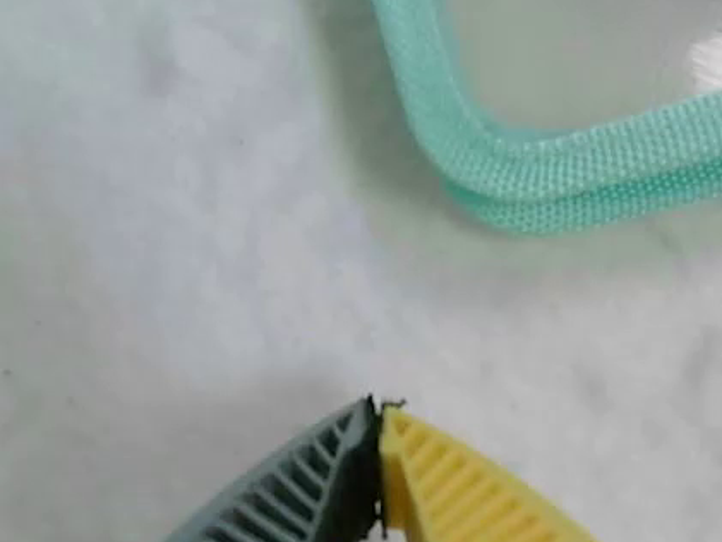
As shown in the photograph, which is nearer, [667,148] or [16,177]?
[667,148]

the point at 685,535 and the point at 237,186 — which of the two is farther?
the point at 237,186

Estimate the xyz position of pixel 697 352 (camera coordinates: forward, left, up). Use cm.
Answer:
(13.3, -6.0, -1.4)

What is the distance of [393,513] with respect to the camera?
11.9cm

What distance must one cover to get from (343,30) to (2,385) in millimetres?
100

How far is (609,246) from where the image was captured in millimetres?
141

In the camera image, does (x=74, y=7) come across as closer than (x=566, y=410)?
No

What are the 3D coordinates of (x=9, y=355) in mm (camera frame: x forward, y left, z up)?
(162, 70, -17)

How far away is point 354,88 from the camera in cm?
16.2

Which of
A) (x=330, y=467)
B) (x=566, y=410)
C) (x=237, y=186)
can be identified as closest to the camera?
(x=330, y=467)

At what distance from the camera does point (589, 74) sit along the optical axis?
14.6 centimetres

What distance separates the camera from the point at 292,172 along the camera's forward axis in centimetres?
15.7

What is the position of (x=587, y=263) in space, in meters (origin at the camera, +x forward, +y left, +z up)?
(0.141, -0.042, 0.001)

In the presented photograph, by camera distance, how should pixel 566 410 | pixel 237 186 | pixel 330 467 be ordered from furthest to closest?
pixel 237 186, pixel 566 410, pixel 330 467

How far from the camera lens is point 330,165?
156 millimetres

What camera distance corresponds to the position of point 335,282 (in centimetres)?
15.0

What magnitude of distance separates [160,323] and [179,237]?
0.73 inches

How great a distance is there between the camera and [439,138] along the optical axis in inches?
5.88

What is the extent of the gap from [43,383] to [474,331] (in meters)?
0.086

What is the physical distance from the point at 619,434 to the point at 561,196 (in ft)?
0.148

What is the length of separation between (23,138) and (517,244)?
0.350ft

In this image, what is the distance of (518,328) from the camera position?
14.1cm

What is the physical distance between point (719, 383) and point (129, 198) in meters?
0.122
